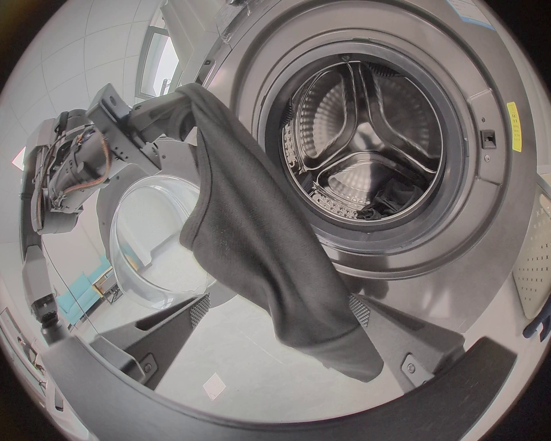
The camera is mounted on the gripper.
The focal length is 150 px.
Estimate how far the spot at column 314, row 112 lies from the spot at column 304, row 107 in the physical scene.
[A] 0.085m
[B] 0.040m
[B]
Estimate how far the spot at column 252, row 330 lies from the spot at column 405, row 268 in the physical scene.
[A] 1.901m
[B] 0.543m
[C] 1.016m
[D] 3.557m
[B]
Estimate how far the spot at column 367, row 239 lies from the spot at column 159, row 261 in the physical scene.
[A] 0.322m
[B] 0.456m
[B]
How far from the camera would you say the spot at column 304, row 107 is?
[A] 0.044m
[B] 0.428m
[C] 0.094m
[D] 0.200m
[B]
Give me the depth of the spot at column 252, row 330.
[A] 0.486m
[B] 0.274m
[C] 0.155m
[A]
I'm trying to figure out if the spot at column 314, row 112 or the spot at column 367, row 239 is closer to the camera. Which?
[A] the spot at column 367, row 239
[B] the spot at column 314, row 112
[A]
